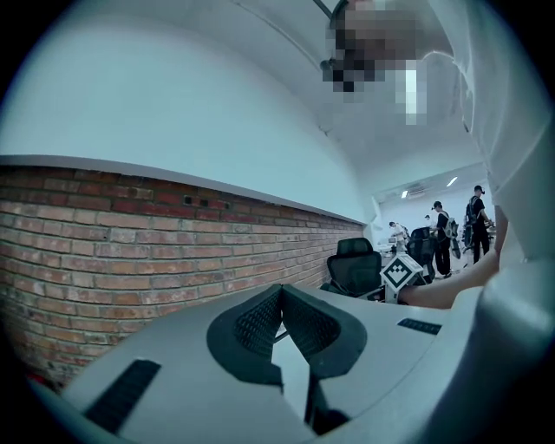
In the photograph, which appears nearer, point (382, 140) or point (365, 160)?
point (382, 140)

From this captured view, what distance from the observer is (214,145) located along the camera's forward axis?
1.650ft

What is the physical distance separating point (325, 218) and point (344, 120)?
4.837 feet

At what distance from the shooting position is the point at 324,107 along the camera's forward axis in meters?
1.597

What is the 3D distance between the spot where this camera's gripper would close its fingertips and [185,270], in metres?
0.537

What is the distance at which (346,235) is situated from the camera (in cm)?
175.9

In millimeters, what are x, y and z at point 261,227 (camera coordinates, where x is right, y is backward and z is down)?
(-97, -768, 40)

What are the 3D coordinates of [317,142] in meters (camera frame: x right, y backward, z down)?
(0.478, -1.391, -0.937)

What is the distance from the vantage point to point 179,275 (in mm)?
430

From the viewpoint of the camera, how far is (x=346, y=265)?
1.065 m

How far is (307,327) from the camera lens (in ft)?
0.242

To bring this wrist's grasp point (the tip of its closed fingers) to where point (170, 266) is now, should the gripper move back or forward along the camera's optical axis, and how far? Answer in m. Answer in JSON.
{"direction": "forward", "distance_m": 0.305}

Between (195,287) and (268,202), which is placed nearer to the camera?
(195,287)

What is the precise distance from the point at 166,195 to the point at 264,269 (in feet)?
2.018

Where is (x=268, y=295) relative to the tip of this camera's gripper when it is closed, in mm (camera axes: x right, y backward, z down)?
(-15, 20, 3)

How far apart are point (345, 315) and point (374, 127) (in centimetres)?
323.3

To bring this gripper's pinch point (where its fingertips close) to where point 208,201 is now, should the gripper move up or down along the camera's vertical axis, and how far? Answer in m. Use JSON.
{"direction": "up", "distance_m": 0.146}

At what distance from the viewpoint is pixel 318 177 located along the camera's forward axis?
116.3cm

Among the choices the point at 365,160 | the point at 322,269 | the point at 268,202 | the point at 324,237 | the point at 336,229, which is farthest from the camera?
the point at 365,160

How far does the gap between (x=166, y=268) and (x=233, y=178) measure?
0.467m

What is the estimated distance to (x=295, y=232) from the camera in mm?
971

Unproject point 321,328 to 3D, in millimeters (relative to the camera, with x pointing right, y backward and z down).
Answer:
(26, -64, 65)

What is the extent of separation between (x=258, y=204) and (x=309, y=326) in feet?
2.460

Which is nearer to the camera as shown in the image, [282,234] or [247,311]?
[247,311]

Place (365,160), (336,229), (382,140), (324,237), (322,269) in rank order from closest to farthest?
(322,269) → (324,237) → (336,229) → (382,140) → (365,160)

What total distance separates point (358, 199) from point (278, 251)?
2.250m

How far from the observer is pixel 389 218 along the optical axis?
416.6 cm
